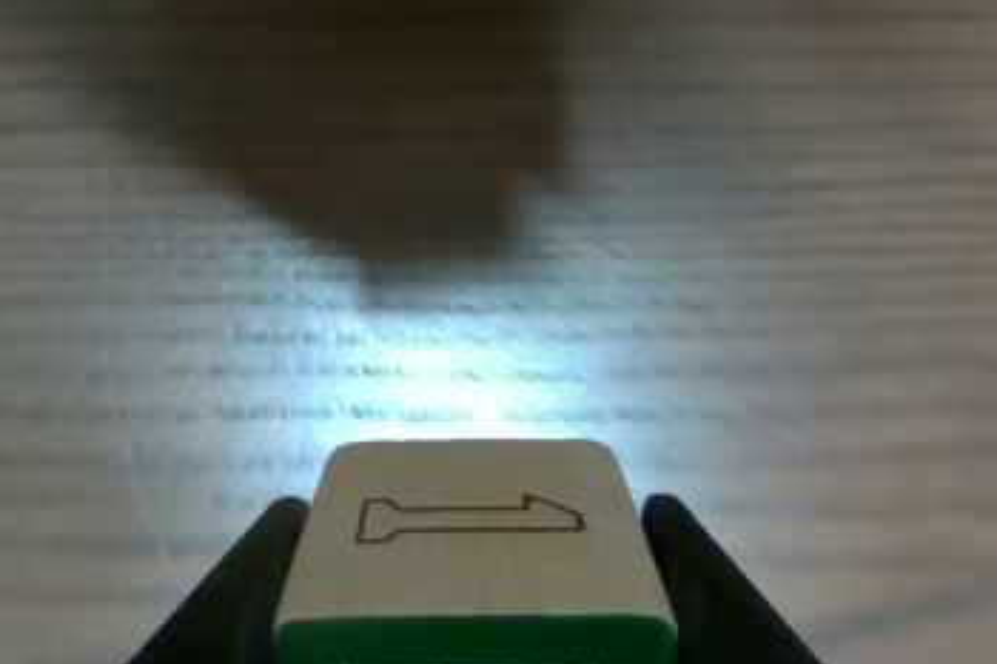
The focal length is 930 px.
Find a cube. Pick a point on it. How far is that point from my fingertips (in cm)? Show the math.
Where the fingertips would meet: at (448, 554), depth ≈ 9.5 cm
Cube: at (471, 622), depth ≈ 6.7 cm
Ahead = object depth - fingertip depth = 6.7 - 9.5 = -2.8 cm
Right of the fingertips ≈ 0.2 cm
Down from the fingertips ≈ -0.5 cm
Distance = √(ahead² + right² + down²) = √((-2.8)² + 0.2² + (-0.5)²) = 2.9 cm
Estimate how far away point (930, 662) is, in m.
0.160
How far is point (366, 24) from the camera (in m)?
0.112
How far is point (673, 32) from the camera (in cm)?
11.5
